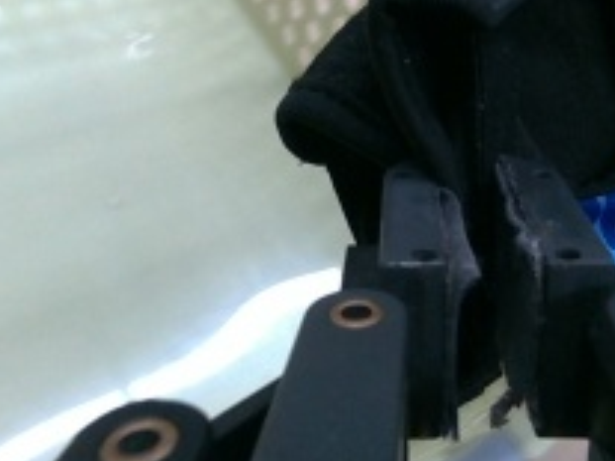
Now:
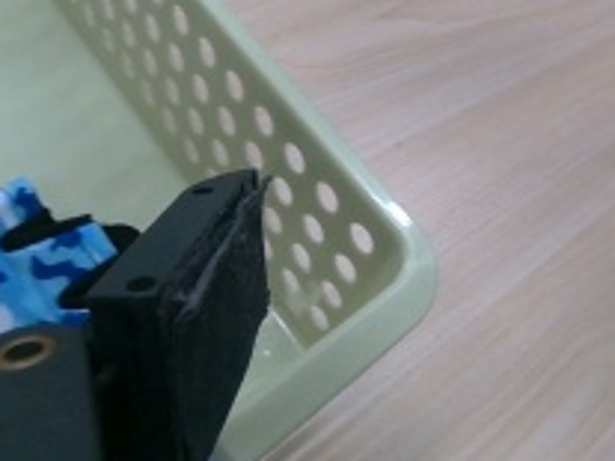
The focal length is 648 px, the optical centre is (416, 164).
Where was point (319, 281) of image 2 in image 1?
hidden
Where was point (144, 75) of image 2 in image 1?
hidden
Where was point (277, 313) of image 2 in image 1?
hidden
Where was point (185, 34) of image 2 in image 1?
hidden
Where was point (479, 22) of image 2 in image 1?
hidden
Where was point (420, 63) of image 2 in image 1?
hidden
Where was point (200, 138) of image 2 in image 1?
hidden
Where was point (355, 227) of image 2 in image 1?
hidden
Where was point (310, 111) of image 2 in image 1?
hidden
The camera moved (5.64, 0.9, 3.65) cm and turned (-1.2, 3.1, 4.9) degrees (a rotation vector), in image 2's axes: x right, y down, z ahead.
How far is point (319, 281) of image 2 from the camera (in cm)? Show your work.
Match in image 1: hidden, so can't triangulate
Estimated depth ≈ 19.3 cm
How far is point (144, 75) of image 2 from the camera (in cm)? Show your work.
Match in image 1: hidden, so can't triangulate
Estimated depth ≈ 23.0 cm
